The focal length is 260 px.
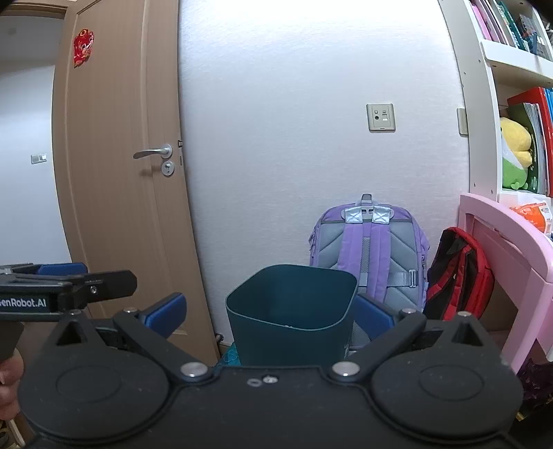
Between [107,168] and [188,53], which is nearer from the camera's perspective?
[188,53]

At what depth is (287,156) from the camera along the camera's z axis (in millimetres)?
814

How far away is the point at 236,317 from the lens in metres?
0.410

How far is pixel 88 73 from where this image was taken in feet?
2.453

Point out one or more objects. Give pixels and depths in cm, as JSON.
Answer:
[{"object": "beige wall socket plate", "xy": [380, 117], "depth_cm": 67.0}, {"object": "silver lever handle", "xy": [154, 152], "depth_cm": 79.8}, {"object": "brown wooden door", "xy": [118, 173], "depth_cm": 88.1}]

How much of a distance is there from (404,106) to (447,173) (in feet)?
0.798

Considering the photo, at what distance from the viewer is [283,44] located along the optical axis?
27.02 inches

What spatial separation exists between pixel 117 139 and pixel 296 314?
91.8cm

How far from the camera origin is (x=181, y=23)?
749 mm

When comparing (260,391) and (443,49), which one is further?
(443,49)

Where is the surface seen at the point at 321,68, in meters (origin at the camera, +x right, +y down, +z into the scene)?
(0.151, -0.525, 0.680)

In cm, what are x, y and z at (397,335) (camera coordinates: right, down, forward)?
(4.0, 3.2, 7.2)

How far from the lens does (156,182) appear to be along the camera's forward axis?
2.870ft

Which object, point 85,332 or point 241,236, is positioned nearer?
point 85,332

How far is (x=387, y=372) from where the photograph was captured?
0.172 ft

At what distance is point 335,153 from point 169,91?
633 millimetres

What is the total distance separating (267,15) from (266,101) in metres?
0.347

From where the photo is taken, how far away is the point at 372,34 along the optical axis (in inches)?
22.83
